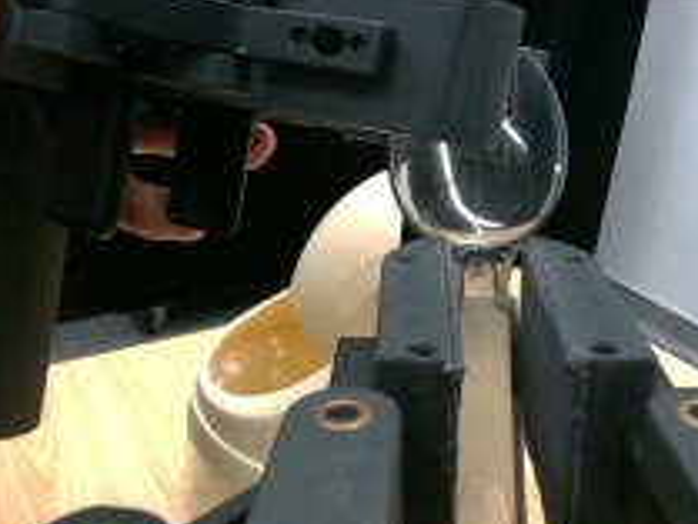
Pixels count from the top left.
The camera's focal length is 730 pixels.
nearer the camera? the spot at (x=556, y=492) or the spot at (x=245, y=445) The spot at (x=556, y=492) is nearer the lens.
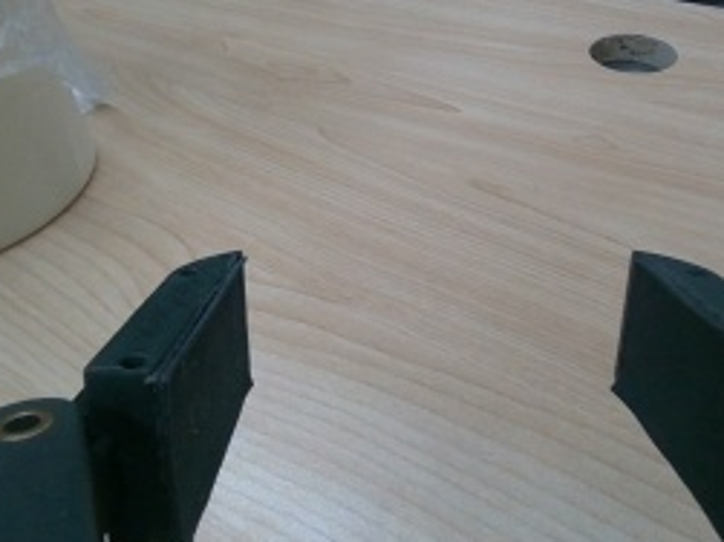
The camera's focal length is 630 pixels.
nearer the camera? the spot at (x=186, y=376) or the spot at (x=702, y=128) The spot at (x=186, y=376) is nearer the lens.
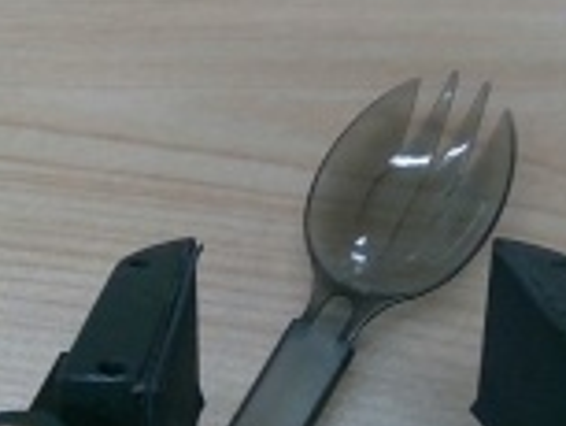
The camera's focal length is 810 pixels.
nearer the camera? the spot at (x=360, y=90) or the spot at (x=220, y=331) The spot at (x=220, y=331) is nearer the lens.
